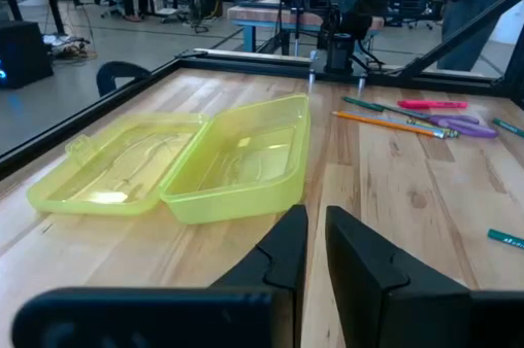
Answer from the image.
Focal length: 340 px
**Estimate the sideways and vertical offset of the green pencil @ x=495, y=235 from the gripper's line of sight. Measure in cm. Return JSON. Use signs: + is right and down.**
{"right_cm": 20, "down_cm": 12}

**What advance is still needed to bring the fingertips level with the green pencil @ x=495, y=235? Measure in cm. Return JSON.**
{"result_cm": 19}

